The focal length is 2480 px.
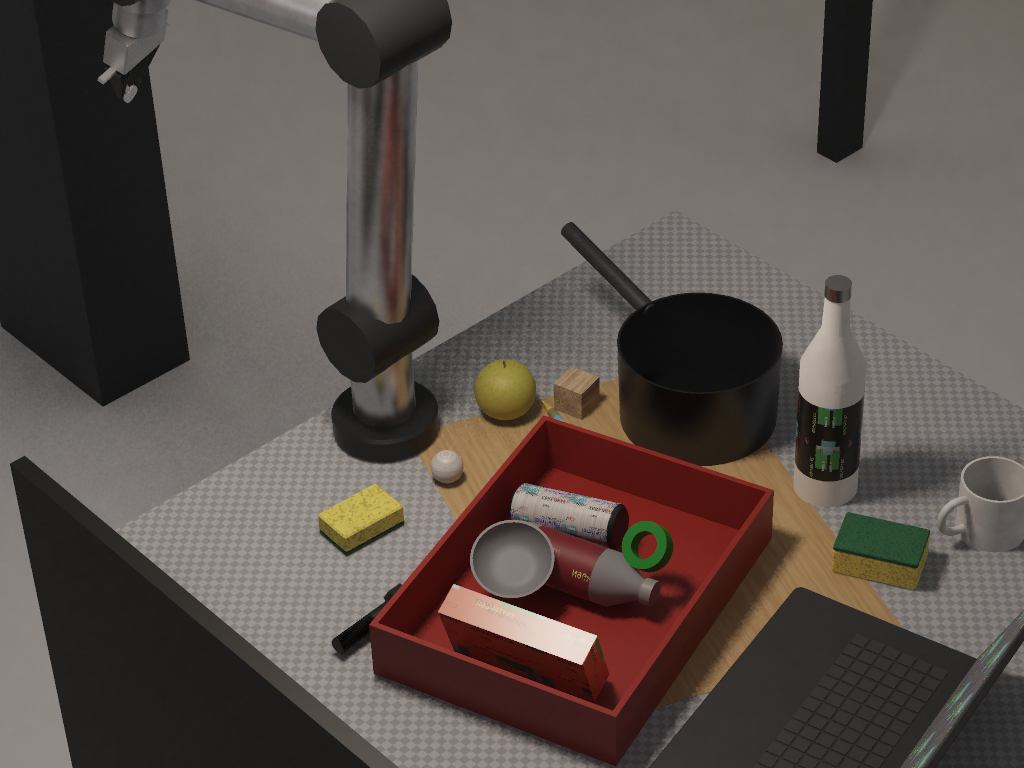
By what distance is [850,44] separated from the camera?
4920 mm

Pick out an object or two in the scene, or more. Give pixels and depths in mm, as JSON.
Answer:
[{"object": "bottle", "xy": [596, 572], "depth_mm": 2764}, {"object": "mug", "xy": [988, 505], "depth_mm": 2815}]

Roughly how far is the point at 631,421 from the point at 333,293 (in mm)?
1860

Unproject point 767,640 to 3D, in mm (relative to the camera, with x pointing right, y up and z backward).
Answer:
(283, -284, -2738)

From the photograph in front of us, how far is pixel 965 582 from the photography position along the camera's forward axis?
2.82m

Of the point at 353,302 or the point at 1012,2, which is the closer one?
the point at 353,302

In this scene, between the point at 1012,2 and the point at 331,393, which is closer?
the point at 331,393

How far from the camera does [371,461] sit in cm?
301.5

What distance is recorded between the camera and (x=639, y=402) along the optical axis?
2.97 meters

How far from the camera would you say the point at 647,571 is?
277.8cm

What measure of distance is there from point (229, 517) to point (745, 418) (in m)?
0.63

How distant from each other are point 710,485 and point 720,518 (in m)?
0.05

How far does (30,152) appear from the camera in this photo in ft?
14.01

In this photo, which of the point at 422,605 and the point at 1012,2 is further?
the point at 1012,2

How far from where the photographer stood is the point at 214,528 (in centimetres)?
292.9

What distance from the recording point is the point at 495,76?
17.680ft

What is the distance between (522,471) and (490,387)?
0.470ft

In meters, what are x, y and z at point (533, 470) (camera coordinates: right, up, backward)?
(0.026, -0.103, -2.959)
